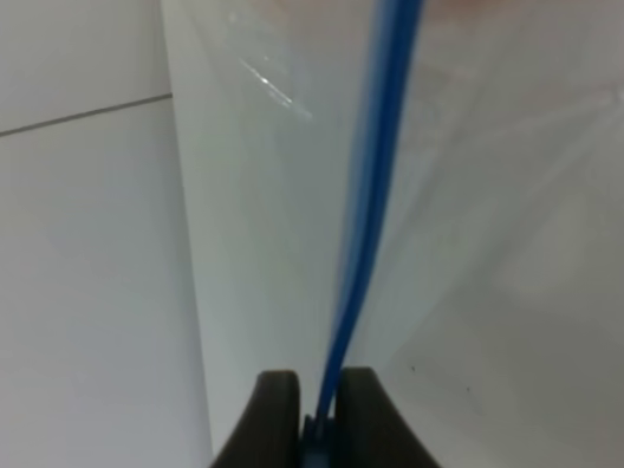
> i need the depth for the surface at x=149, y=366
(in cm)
49.9 centimetres
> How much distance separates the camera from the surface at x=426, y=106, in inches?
10.9 inches
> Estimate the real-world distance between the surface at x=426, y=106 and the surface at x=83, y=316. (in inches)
10.7 inches
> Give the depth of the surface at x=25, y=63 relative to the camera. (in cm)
35.9 centimetres
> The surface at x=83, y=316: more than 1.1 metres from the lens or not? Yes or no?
No
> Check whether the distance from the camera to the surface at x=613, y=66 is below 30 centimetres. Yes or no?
Yes
